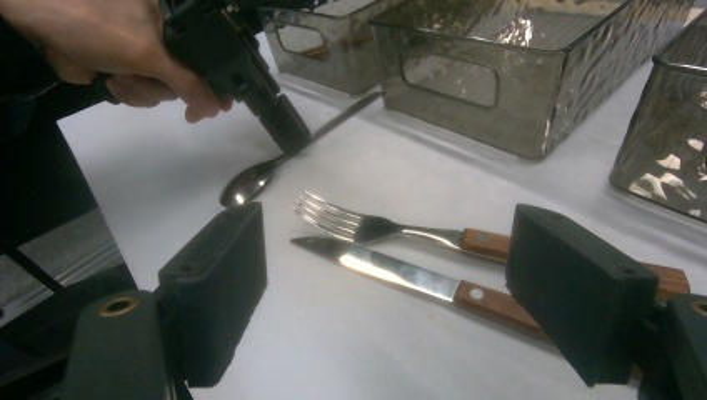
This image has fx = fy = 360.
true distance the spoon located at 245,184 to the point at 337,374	6.6 in
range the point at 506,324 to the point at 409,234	2.9 in
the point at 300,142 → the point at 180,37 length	4.3 in
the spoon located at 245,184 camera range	11.2 in
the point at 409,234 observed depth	8.6 in
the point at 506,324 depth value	6.5 in
